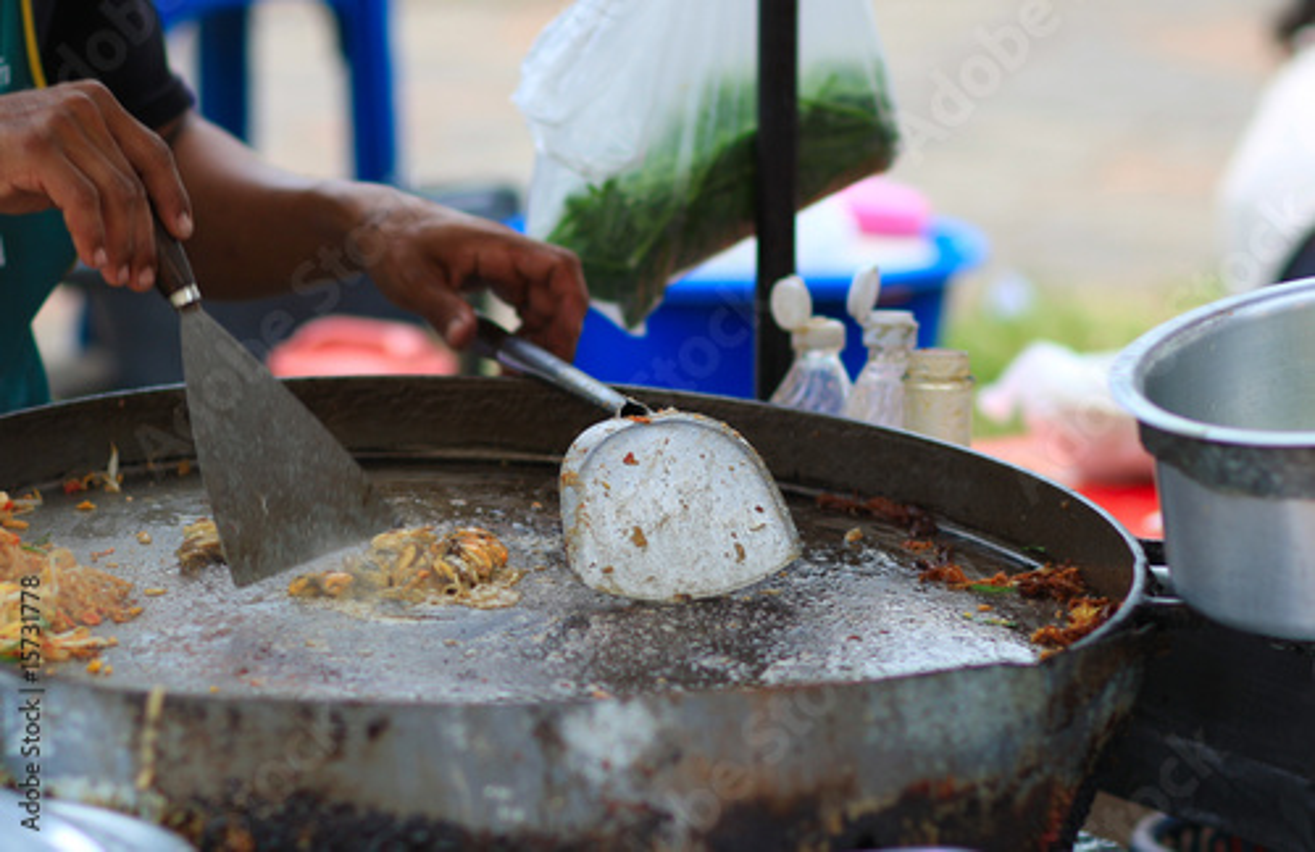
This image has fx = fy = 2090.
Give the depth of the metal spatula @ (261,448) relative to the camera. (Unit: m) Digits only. 1.36
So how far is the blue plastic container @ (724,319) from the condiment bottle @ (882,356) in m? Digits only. 0.51
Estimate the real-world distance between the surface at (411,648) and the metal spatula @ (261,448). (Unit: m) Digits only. 0.20
